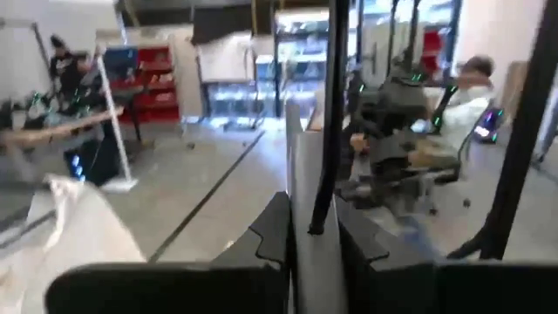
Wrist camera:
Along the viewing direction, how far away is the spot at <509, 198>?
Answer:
Maybe 61.7 centimetres.
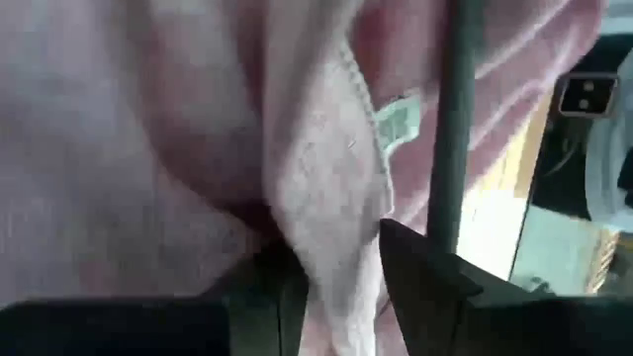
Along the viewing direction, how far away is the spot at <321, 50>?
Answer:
Maybe 8.5 centimetres.
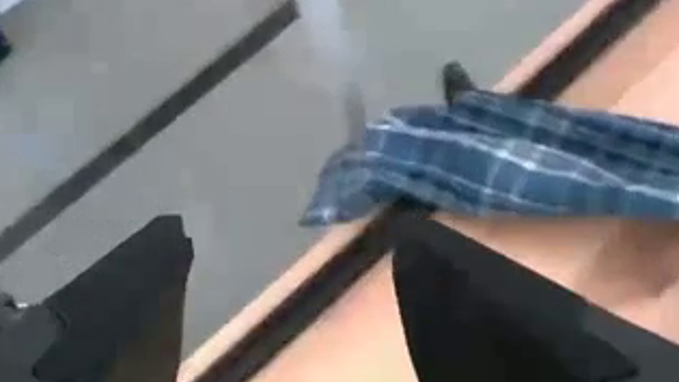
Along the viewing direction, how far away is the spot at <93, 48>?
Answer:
Maybe 189.9 centimetres.
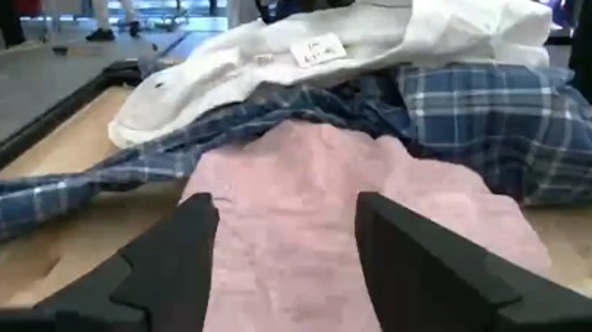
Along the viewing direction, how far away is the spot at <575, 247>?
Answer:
Maybe 43.0 centimetres.
